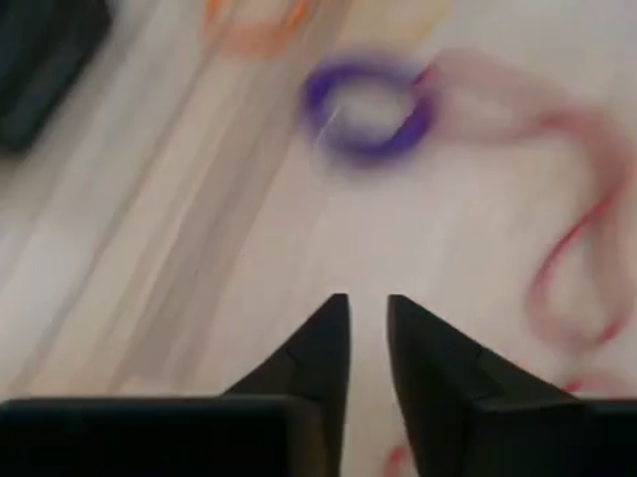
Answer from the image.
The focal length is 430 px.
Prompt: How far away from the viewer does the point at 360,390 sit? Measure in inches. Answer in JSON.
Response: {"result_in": 5.4}

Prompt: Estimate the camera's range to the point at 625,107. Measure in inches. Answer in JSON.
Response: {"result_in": 6.6}

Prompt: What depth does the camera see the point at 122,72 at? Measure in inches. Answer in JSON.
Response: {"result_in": 7.5}

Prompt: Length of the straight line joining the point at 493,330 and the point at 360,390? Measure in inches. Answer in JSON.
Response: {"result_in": 1.9}

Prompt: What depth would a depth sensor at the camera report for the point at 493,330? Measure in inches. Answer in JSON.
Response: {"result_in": 5.6}

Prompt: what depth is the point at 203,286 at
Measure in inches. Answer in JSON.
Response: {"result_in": 6.1}

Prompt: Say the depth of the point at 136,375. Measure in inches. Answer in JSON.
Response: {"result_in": 5.7}

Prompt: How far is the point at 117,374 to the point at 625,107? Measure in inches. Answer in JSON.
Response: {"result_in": 8.5}

